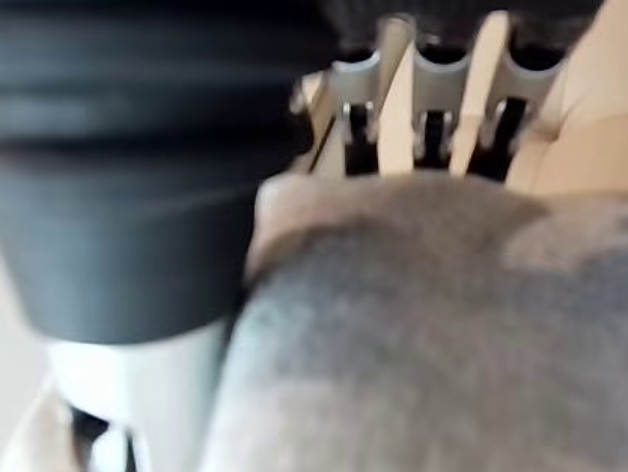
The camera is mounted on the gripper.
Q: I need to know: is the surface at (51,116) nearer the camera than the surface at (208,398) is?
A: Yes
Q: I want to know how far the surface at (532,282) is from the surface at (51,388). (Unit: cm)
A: Somewhere around 9.8 centimeters.
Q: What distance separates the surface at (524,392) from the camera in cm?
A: I'd say 6.8 centimeters.
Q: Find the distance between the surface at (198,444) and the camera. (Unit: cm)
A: Its depth is about 8.2 centimeters.
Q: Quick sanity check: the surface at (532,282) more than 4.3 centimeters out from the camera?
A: Yes
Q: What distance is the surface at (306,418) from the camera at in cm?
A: Roughly 6.7 centimeters.
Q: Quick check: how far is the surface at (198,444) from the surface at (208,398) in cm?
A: Roughly 0.9 centimeters.
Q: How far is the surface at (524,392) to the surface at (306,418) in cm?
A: My estimate is 3.4 centimeters.
